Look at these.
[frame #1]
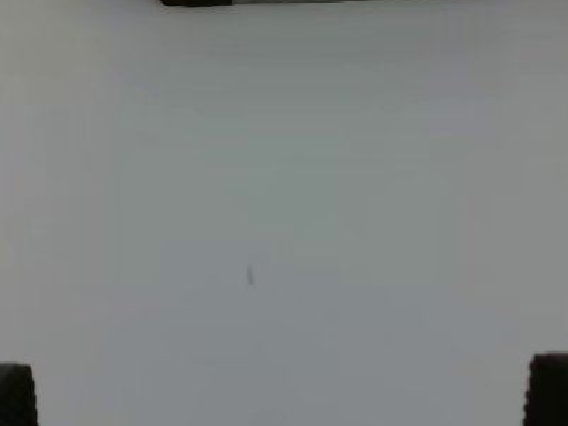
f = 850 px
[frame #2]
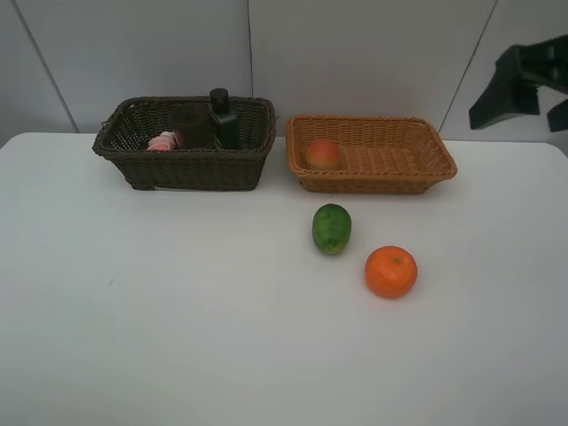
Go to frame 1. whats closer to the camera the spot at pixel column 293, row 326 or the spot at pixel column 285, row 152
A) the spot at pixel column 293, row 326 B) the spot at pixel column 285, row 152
A) the spot at pixel column 293, row 326
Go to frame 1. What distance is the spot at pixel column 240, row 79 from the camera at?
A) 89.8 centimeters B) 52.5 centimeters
B) 52.5 centimeters
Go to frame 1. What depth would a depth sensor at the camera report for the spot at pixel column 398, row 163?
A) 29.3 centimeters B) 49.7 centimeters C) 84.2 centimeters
B) 49.7 centimeters
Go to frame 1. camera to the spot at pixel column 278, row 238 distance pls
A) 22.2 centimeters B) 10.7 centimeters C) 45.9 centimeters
C) 45.9 centimeters
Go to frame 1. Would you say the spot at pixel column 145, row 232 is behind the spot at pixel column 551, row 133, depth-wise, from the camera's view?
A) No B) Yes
A) No
